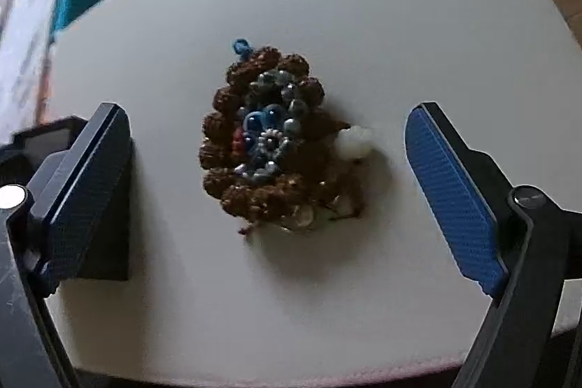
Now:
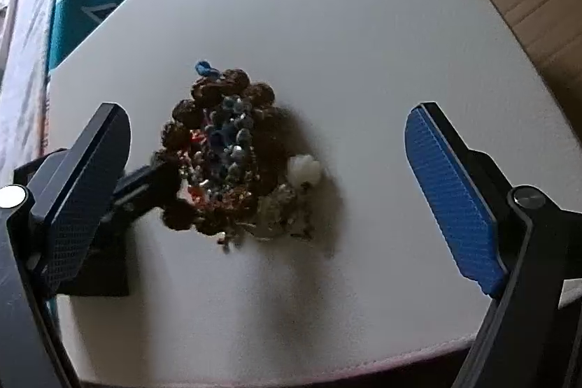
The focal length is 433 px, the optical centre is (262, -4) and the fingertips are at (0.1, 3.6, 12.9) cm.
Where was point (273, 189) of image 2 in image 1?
[318, 171]
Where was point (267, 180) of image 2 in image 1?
[314, 161]
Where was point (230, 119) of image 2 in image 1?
[279, 92]
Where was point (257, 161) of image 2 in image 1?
[306, 137]
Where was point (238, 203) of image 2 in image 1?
[287, 188]
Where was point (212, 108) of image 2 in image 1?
[255, 87]
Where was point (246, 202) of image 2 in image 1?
[295, 185]
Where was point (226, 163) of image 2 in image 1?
[264, 146]
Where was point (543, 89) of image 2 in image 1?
out of view
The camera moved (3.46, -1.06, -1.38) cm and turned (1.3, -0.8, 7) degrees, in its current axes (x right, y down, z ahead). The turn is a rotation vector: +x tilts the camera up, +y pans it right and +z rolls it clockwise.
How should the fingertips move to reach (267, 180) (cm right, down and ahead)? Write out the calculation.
Match in image 1: (314, 161)
Lens distortion: large, but it has little effect on this depth
With the camera's turn undone = (314, 161) rotated by (-1.3, 0.8, -7) degrees = (341, 165)
Parallax in x = 341 - 267 = 74 px
Pixels from centre = 341 - 262 = 79 px
Depth = (focal length * move right - pixels from centre * move ahead) / parallax = (433 * 3.46 - 79 * (-1.38)) / 74 = (1498.18 - (-109.02)) / 74 = 1607.2 / 74 = 21.7 cm
Right of the camera ≈ 0.3 cm
Down from the camera ≈ 9.9 cm
From the fingertips = (right, down, depth) - fingertips = (0.3, 9.9, 21.7) - (0.1, 3.6, 12.9) = (0.2, 6.3, 8.8) cm
Between the fingers? no
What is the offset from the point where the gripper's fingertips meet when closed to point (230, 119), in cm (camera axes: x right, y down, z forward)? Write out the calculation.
Match in image 1: (279, 92)
Lens distortion: small
With the camera's turn undone = (279, 92) rotated by (-1.3, 0.8, -7) degrees = (297, 99)
Parallax in x = 297 - 230 = 67 px
Pixels from centre = 297 - 262 = 35 px
Depth = (focal length * move right - pixels from centre * move ahead) / parallax = (433 * 3.46 - 35 * (-1.38)) / 67 = (1498.18 - (-48.3)) / 67 = 1546.48 / 67 = 23.1 cm
Right of the camera ≈ -1.8 cm
Down from the camera ≈ 6.7 cm
From the fingertips = (right, down, depth) - fingertips = (-1.8, 6.7, 23.1) - (0.1, 3.6, 12.9) = (-1.9, 3.1, 10.2) cm
Between the fingers? no
